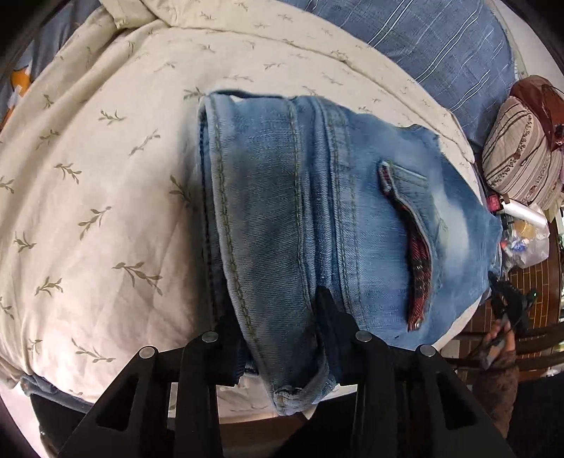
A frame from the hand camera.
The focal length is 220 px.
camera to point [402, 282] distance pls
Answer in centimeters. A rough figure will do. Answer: Roughly 14 centimeters.
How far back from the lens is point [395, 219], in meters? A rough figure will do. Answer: It's 0.14 meters away.
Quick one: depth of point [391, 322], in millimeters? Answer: About 133 millimeters.
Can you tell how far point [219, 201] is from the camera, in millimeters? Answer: Maybe 93 millimeters.
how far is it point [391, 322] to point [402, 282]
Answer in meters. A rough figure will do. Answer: My estimate is 0.03 meters.
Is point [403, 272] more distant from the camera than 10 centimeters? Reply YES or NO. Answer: YES
